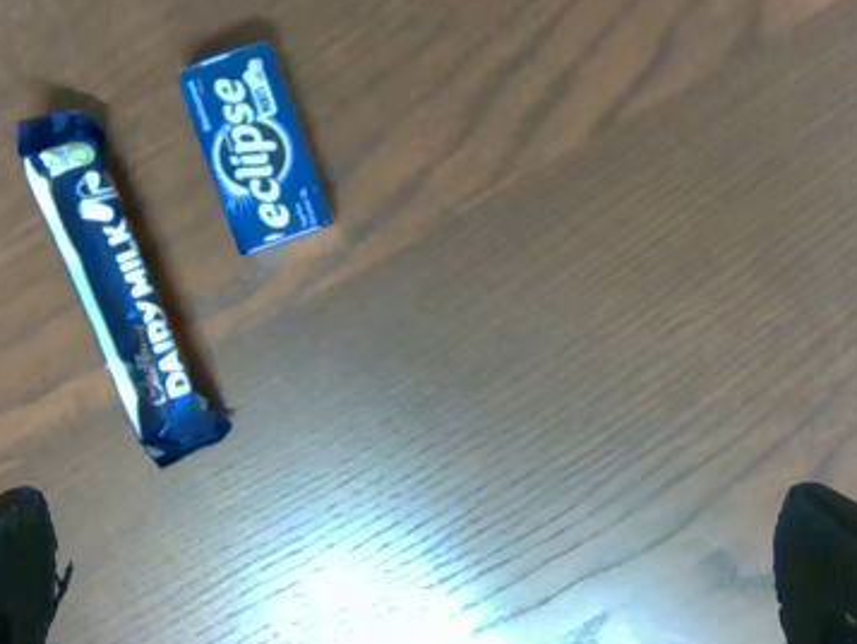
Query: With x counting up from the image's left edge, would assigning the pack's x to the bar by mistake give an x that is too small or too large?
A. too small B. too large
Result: B. too large
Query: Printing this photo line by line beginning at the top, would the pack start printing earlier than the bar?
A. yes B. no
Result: A. yes
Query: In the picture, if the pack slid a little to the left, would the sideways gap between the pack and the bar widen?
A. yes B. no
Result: B. no
